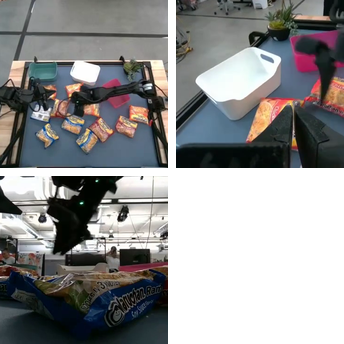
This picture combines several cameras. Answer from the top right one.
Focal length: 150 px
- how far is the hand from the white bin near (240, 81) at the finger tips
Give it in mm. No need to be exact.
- about 375 millimeters
